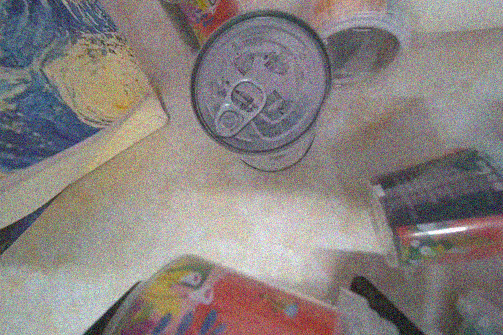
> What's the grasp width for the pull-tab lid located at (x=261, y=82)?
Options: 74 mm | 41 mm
74 mm
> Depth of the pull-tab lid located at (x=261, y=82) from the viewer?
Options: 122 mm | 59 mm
122 mm
